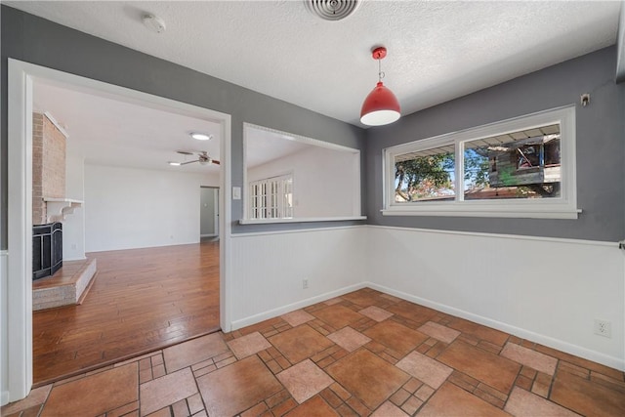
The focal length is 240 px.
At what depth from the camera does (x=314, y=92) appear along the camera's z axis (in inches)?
102

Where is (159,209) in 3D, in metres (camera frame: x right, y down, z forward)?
(-5.04, 0.03, 7.76)

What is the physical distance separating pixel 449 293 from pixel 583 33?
2490 mm

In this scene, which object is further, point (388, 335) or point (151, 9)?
point (388, 335)

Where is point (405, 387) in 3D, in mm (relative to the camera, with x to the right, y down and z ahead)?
(642, 1231, 1620)

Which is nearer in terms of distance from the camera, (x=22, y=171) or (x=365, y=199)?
(x=22, y=171)

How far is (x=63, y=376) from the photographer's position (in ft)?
5.55

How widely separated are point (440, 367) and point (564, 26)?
2620 mm

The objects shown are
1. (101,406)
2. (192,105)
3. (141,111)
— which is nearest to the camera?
(101,406)

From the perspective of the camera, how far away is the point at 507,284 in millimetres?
2307

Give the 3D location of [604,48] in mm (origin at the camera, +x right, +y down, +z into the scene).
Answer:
(2292, -1255, 1844)

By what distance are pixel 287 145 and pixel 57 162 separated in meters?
3.85

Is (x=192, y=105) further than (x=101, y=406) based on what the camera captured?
Yes

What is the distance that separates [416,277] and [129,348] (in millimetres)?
3109

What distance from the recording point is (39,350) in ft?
6.59

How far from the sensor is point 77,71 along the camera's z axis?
1.68m

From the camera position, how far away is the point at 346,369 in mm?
1798

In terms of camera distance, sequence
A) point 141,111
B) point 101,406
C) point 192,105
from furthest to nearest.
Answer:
point 141,111
point 192,105
point 101,406

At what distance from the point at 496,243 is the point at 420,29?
2.09 metres

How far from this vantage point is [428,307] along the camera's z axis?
2875mm

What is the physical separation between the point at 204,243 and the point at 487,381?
8.33m

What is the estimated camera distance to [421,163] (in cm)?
321

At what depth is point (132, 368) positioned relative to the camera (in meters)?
1.80
